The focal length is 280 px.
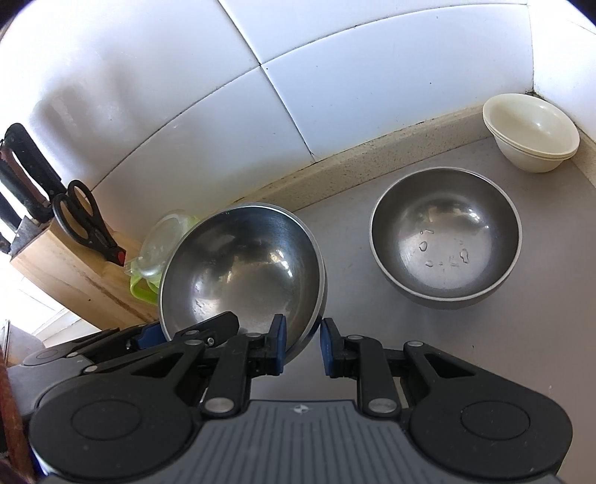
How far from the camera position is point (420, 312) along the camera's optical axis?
0.205 m

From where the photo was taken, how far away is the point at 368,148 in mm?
274

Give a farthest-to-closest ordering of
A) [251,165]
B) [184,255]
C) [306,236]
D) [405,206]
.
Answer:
1. [251,165]
2. [405,206]
3. [184,255]
4. [306,236]

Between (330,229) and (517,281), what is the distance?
7.53 inches

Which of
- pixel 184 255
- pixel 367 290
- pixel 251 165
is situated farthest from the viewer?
pixel 251 165

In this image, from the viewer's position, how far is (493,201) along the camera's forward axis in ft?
0.550

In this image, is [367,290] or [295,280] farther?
[367,290]

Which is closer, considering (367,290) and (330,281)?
(367,290)

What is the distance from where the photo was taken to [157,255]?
0.234m

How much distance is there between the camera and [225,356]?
81 millimetres

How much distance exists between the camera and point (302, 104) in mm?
235

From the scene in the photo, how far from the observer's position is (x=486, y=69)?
0.657ft

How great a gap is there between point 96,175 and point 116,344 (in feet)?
0.694

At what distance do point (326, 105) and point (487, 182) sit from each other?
6.43 inches

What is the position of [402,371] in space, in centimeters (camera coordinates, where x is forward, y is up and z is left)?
(8.4, -3.8, -3.4)

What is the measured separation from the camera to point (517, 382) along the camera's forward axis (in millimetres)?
141

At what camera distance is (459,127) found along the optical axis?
0.253m

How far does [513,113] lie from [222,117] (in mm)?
319

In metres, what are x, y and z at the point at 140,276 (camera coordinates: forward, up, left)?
(0.243, -0.017, 0.159)

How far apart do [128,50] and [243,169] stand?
180 millimetres

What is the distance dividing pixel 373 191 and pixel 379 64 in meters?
0.138

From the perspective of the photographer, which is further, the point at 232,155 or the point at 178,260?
the point at 232,155

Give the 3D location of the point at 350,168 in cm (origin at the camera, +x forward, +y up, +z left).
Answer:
(28.7, 9.9, -5.3)
